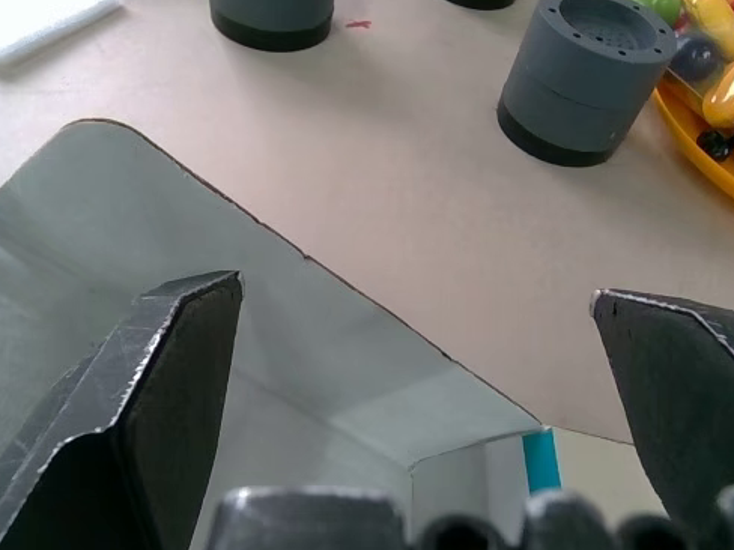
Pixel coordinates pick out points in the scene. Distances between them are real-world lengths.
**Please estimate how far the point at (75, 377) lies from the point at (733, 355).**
approximately 7.4 centimetres

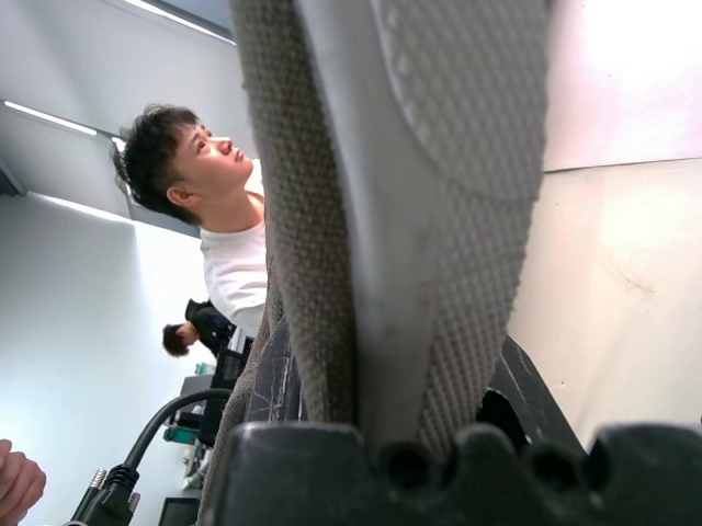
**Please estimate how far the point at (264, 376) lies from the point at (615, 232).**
approximately 28.2 centimetres

